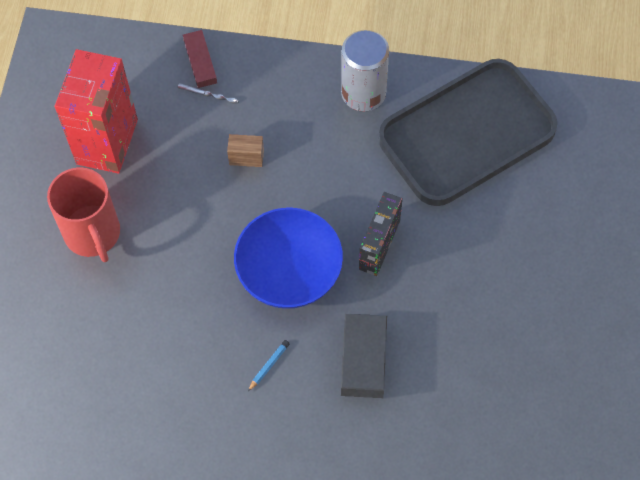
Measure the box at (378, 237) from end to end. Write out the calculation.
Actual span ~ 11.4 cm
Edge pixels: (364, 271), (396, 196)
Apparent span = sqrt((396 - 364)**2 + (271 - 196)**2) = 82 px
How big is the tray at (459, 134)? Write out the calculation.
Actual span ~ 24.1 cm
Edge pixels: (398, 171), (535, 90)
Apparent span = sqrt((535 - 398)**2 + (171 - 90)**2) = 159 px
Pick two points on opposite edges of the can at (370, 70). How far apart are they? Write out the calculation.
Actual span ~ 6.5 cm
Edge pixels: (341, 69), (387, 71)
Apparent span = sqrt((387 - 341)**2 + (71 - 69)**2) = 46 px
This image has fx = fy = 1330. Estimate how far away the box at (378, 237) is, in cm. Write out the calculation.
Distance from the camera = focal length * actual span / apparent span = 1330 * 11.4 / 82 = 184.9 cm
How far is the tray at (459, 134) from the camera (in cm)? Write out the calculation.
Distance from the camera = focal length * actual span / apparent span = 1330 * 24.1 / 159 = 201.6 cm
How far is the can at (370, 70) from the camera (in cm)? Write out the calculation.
Distance from the camera = focal length * actual span / apparent span = 1330 * 6.5 / 46 = 187.9 cm
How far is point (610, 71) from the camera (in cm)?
292.9
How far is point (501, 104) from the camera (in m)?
1.949
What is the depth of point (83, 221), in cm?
175.6
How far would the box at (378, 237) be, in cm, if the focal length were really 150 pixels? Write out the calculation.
Distance from the camera = focal length * actual span / apparent span = 150 * 11.4 / 82 = 20.9 cm
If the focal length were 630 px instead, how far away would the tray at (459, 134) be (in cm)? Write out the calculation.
Distance from the camera = focal length * actual span / apparent span = 630 * 24.1 / 159 = 95.5 cm
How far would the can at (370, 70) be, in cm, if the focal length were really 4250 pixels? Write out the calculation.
Distance from the camera = focal length * actual span / apparent span = 4250 * 6.5 / 46 = 600.5 cm
